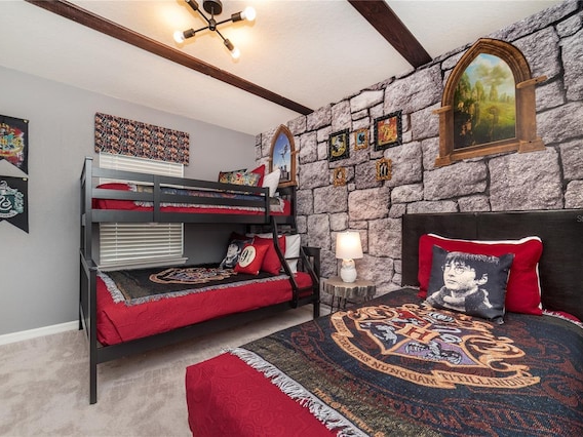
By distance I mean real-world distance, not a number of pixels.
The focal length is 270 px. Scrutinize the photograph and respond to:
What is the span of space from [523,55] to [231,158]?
10.5 feet

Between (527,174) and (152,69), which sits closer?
(527,174)

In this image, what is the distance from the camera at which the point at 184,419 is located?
144 centimetres

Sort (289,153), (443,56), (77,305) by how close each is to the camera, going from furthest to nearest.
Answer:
1. (289,153)
2. (77,305)
3. (443,56)

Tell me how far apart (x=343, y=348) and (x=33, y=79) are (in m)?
3.50

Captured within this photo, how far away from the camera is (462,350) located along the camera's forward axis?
3.74 feet

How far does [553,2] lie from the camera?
1.75 metres

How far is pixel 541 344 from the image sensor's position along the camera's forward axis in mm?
1214

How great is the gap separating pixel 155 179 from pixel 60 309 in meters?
1.75

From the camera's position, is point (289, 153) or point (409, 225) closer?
point (409, 225)

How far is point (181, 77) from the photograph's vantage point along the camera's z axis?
8.36ft

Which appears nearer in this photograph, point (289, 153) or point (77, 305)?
point (77, 305)

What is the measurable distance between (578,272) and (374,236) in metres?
1.40

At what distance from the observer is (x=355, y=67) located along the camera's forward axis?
7.98ft

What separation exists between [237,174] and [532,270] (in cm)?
294

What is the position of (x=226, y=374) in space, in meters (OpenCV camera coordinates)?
(-0.24, 0.56, 0.96)

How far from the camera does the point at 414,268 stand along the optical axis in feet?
7.71

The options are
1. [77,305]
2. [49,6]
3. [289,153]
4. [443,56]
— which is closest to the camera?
[49,6]

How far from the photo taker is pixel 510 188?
1.93 meters

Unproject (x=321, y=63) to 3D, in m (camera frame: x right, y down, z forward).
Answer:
(0.26, -1.37, 2.36)

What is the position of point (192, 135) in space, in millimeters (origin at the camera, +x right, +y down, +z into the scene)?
(-1313, -1092, 3502)

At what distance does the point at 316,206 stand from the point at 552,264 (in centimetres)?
210

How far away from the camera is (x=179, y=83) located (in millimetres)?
2647
